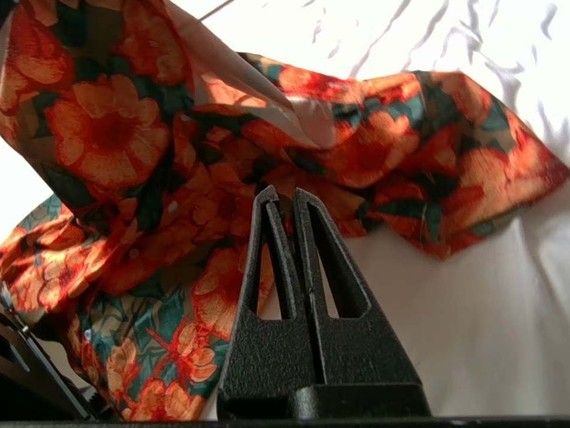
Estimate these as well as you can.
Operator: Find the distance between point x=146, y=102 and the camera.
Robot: About 33.2 centimeters.
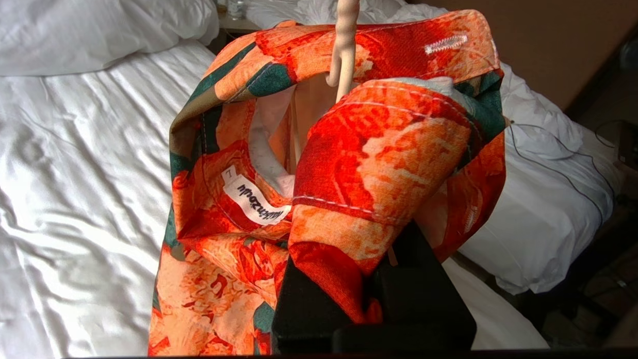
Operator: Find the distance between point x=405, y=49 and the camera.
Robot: About 13.0 centimeters.
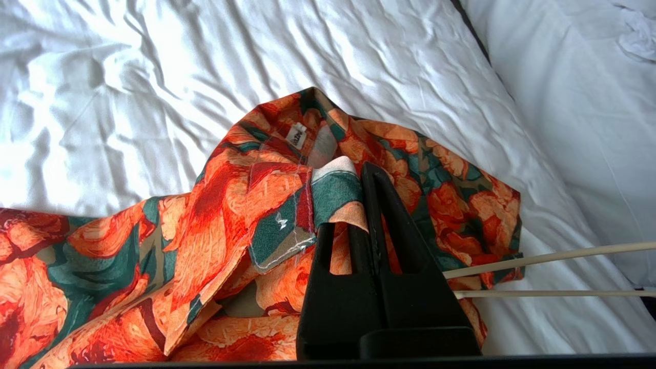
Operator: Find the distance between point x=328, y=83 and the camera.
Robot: About 45.7 centimeters.
